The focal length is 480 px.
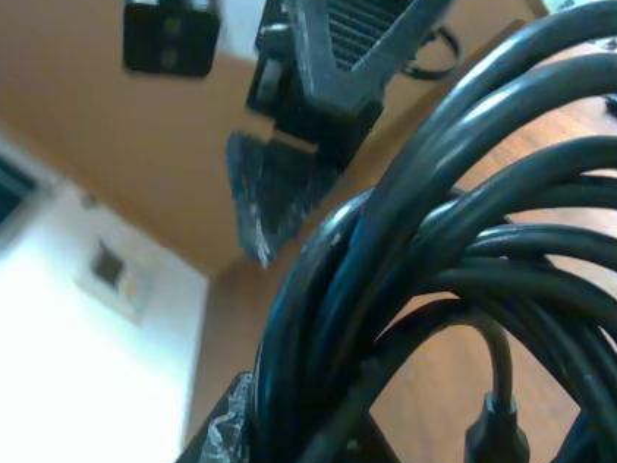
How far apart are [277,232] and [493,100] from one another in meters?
0.171

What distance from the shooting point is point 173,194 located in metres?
0.983

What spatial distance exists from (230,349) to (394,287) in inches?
30.66

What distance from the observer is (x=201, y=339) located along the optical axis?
928mm

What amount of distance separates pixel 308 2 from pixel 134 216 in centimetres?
92.4

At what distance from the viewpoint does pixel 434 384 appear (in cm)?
47.5

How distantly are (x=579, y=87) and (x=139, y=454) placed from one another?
0.748m

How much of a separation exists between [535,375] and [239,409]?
40.1 centimetres

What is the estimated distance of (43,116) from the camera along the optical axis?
2.881 feet

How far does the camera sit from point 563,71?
7.4cm

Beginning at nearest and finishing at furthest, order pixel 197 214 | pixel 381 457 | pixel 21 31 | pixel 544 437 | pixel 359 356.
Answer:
pixel 381 457 → pixel 359 356 → pixel 544 437 → pixel 21 31 → pixel 197 214

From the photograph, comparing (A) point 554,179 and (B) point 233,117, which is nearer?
(A) point 554,179

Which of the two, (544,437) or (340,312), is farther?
(544,437)

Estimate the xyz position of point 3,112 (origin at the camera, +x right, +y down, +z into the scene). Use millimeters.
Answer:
(-568, -222, 870)

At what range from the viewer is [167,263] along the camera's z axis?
101.4 centimetres

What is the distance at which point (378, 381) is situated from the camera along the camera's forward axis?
0.081m

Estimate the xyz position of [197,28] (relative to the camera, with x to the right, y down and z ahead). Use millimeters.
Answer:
(-52, -95, 222)

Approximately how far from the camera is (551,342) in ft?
0.298

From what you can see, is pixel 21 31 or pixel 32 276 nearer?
pixel 32 276

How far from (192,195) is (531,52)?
953 mm

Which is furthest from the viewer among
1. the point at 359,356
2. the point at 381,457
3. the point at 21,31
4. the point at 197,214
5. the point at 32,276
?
the point at 197,214

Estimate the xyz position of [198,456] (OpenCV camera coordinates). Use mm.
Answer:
(-14, 30, 62)

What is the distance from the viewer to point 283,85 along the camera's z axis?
0.252 meters
